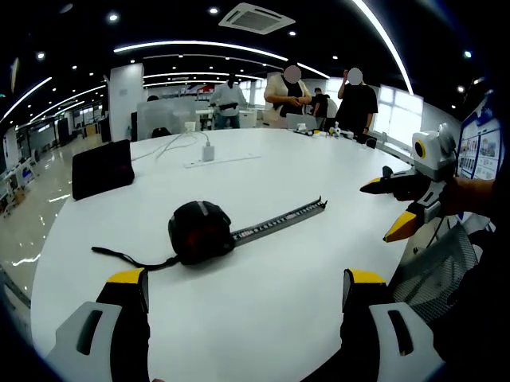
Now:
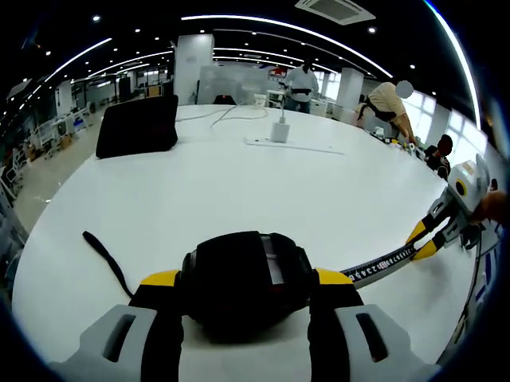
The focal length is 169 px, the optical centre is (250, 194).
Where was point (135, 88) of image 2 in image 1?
[72, 129]
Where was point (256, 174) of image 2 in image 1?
[195, 187]
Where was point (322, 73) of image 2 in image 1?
[248, 82]
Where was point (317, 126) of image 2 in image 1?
[238, 140]
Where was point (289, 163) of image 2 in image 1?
[217, 174]
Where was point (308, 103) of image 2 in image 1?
[237, 116]
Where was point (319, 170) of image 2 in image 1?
[240, 174]
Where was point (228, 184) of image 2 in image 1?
[178, 196]
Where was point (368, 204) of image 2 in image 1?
[280, 186]
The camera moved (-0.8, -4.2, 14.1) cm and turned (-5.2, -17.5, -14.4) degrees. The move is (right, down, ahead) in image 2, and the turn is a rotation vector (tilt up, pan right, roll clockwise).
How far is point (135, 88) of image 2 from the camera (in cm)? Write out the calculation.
In image 1: (72, 129)
Lens distortion: too large to triangulate
Estimated depth ≈ 361.4 cm
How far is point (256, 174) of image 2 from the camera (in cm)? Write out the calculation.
In image 1: (195, 187)
Lens distortion: small
With the camera's turn undone = (195, 187) rotated by (5.2, 17.5, 14.4) degrees = (253, 166)
Disparity in y = 166 − 174 = -8 px, too small to triangulate
Estimated depth ≈ 30.4 cm
